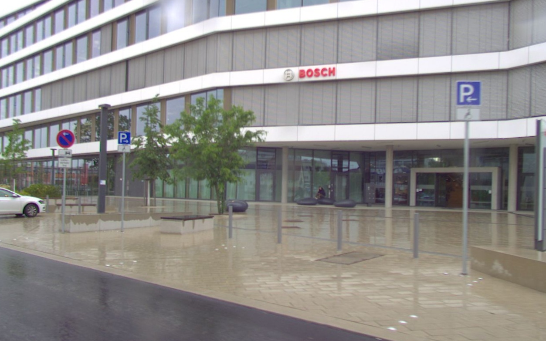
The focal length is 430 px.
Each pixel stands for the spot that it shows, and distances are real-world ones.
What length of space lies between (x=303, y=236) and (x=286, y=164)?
21.9 m

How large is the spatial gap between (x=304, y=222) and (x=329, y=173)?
18781mm

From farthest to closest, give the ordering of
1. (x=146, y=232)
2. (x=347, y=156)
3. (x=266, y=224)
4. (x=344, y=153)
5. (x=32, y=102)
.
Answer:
(x=32, y=102) → (x=347, y=156) → (x=344, y=153) → (x=266, y=224) → (x=146, y=232)

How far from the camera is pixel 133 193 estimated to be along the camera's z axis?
141 ft

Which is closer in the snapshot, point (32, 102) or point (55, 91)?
point (55, 91)

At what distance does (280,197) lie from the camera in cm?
3505

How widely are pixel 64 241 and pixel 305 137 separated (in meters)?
21.7

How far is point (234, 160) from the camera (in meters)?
21.4

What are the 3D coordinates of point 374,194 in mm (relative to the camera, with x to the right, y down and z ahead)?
(7577, 1738, 32654)

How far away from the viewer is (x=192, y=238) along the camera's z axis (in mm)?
13707

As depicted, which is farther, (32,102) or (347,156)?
(32,102)

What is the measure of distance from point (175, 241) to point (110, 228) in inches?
111

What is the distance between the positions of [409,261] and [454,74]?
141 inches

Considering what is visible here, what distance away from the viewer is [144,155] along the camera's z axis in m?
27.2

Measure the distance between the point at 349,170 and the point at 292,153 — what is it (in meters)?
5.21

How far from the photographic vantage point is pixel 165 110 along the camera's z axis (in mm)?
38247

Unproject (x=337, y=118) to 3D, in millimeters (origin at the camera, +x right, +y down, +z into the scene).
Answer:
(4532, -3530, 31034)

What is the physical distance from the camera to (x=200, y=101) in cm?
2086

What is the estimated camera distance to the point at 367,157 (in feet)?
139

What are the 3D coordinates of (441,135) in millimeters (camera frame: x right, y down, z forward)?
(10858, -2185, 28597)

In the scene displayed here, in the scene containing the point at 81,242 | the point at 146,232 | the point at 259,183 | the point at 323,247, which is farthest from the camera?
the point at 259,183

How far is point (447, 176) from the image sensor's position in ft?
119
